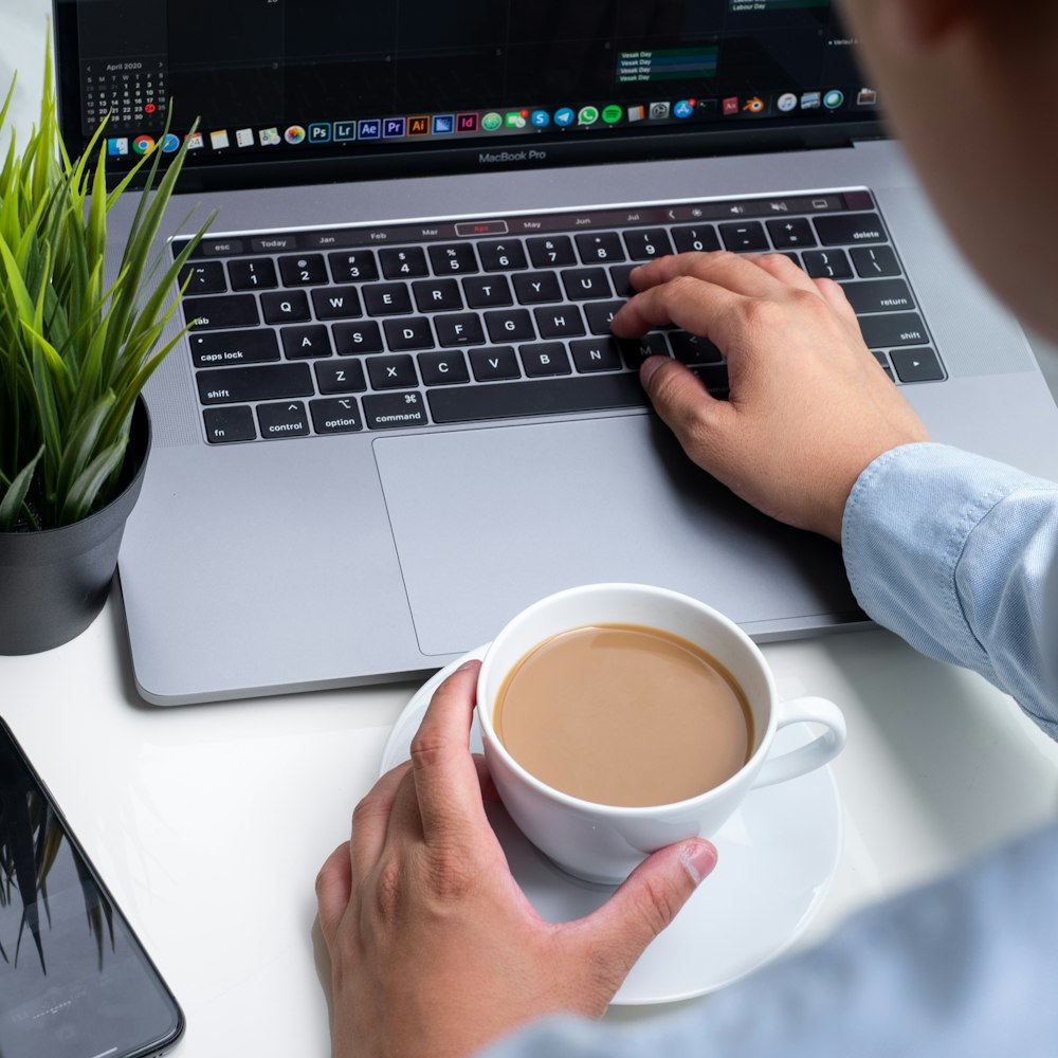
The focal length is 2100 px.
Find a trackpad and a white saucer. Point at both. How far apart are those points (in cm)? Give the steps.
Trackpad: pixel (585, 529), depth ≈ 73.0 cm
White saucer: pixel (725, 904), depth ≈ 64.7 cm
Difference across the image ≈ 12.3 cm
Depth difference = 73.0 − 64.7 = 8.3 cm
Total distance = √(difference across the image² + depth difference²) = √(12.3² + 8.3²) = 14.8 cm
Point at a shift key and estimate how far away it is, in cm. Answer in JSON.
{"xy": [254, 383], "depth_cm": 75.3}
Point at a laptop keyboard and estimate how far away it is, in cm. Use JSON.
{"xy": [496, 312], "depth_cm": 78.5}
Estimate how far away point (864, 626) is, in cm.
72.6
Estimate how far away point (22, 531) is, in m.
0.65
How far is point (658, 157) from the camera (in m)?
0.84
